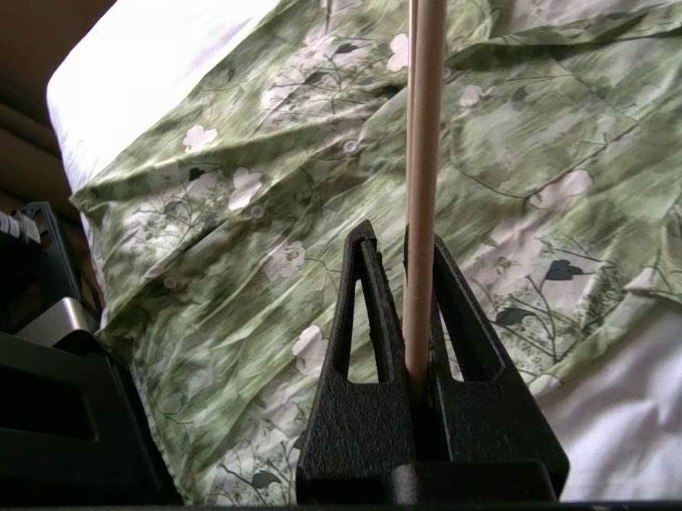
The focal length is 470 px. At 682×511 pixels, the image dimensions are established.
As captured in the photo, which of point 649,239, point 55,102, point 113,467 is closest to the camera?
point 649,239

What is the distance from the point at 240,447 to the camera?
0.366 metres

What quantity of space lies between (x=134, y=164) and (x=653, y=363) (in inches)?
21.26

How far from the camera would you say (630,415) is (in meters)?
0.257

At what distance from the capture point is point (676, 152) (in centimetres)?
29.0

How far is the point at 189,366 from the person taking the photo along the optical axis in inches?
16.42

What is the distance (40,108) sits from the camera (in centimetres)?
136.8

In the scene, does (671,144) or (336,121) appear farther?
(336,121)

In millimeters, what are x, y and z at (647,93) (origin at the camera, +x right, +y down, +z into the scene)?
(214, -113, 313)

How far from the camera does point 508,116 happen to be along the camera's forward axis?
0.360m

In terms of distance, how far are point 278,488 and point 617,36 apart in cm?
41.5

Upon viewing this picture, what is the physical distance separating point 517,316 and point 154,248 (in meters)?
0.365

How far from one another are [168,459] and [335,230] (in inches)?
9.99

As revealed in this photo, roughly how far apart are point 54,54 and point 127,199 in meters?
1.106

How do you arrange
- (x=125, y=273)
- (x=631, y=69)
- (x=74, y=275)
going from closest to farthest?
(x=631, y=69), (x=125, y=273), (x=74, y=275)

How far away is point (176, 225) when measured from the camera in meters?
0.494

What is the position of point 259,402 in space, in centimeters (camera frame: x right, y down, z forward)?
(-6.3, 11.5, 36.7)

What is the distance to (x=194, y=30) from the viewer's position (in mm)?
617

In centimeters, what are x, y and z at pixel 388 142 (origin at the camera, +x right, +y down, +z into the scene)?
(4.1, -9.9, 40.6)

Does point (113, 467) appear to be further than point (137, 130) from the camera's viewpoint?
No

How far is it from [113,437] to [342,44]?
448mm

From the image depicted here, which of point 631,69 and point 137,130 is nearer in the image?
point 631,69

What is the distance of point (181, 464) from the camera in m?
0.401
